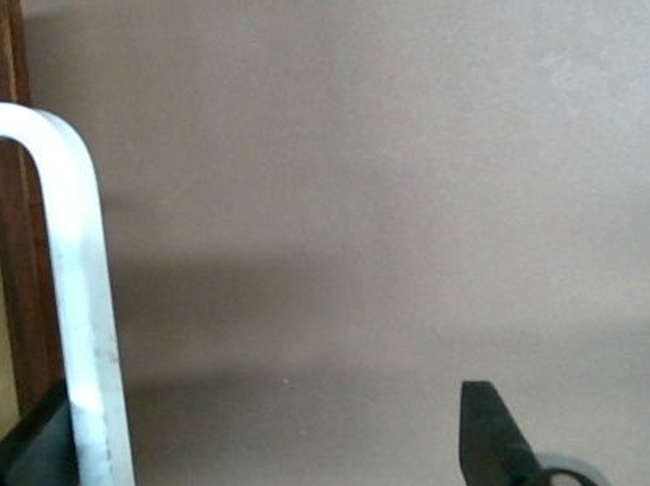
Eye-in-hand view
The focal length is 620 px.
Gripper-to-white handle at x=56, y=148 alignment offset, please. Round it. Use a full sentence. Answer: The horizontal and vertical correction to target the white handle at x=56, y=148 is 5 cm left and 7 cm up.
